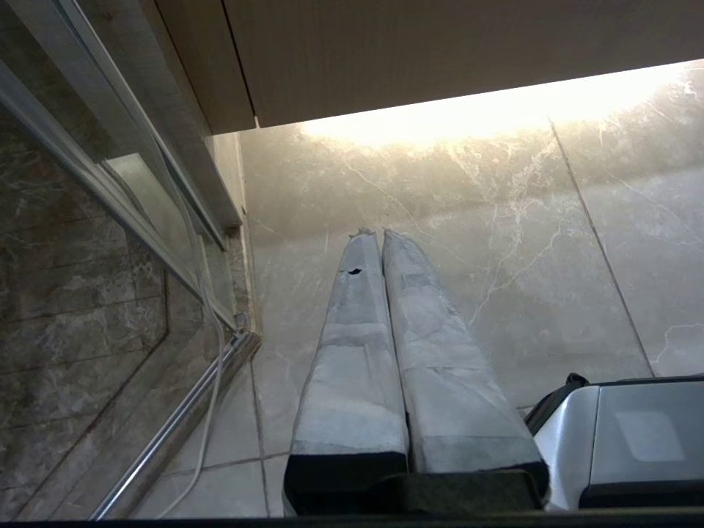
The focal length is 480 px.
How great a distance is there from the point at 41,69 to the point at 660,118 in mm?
953

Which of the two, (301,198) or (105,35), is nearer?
(105,35)

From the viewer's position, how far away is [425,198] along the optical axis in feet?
2.670

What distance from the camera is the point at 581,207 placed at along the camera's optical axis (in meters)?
0.804

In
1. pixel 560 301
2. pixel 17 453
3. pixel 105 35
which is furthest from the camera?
pixel 560 301

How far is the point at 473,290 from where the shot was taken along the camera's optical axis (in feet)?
2.466

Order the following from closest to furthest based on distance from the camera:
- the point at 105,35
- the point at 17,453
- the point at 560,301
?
the point at 105,35 < the point at 17,453 < the point at 560,301

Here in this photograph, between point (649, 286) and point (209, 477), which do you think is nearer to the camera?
point (209, 477)

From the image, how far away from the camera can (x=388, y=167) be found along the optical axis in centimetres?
83.6

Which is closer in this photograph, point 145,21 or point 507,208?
point 145,21

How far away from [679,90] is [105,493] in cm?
113.5

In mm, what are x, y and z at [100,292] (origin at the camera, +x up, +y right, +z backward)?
(-44, -386, -708)

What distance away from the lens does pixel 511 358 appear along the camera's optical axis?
0.710m

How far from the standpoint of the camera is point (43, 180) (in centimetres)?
78.5

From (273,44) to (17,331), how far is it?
0.553 meters

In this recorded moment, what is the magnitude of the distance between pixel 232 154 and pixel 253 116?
0.570 feet

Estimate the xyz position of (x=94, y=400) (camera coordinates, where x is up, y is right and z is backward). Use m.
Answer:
(-0.187, -0.355, -0.636)

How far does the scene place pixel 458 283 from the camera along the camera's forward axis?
75.5 cm

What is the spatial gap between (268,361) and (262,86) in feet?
1.246

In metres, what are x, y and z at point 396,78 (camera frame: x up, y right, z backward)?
(0.222, 0.050, -0.575)

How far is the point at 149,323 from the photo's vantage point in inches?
27.24

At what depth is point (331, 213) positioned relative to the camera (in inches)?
31.64

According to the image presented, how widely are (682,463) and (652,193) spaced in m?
0.523
